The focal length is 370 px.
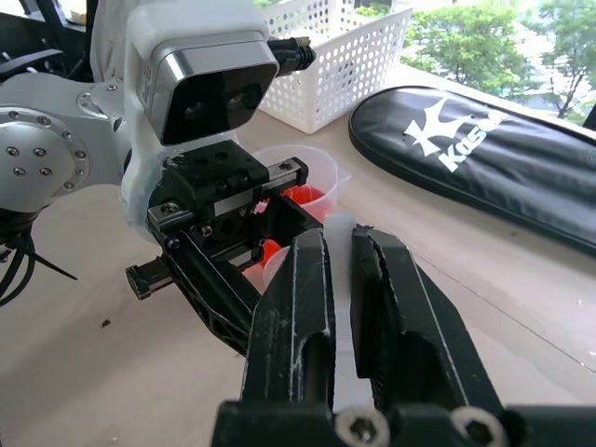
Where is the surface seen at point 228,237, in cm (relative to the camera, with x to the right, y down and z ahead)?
(-3.1, 0.5, 17.0)

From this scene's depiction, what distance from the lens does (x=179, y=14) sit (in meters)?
0.111

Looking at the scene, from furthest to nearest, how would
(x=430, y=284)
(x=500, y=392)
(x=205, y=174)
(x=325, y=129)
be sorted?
(x=325, y=129), (x=500, y=392), (x=205, y=174), (x=430, y=284)

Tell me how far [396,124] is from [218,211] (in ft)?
1.238

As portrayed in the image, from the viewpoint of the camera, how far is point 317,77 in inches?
17.72

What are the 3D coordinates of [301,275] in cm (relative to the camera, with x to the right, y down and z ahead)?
(0.1, 1.0, 7.3)

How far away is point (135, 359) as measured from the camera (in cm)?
30.7

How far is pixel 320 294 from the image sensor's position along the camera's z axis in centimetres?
6.8

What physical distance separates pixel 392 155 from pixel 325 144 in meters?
0.097

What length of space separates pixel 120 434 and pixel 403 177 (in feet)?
1.226

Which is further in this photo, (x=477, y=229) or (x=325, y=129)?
(x=325, y=129)

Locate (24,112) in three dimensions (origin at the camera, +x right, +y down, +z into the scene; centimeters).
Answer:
(-13.4, -5.6, 17.7)

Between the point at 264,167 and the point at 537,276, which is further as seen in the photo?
the point at 537,276

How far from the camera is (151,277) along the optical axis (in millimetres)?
155

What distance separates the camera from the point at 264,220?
17.9 cm

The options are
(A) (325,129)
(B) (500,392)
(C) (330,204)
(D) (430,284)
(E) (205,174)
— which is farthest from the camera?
(A) (325,129)

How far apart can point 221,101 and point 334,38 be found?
35.6 cm

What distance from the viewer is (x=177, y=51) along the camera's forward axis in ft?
0.360

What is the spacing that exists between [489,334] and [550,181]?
7.60 inches

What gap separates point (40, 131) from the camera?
0.179 meters

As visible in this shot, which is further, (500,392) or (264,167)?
(500,392)

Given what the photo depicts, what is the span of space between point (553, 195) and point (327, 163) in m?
0.236

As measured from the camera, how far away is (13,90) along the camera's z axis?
0.185 m
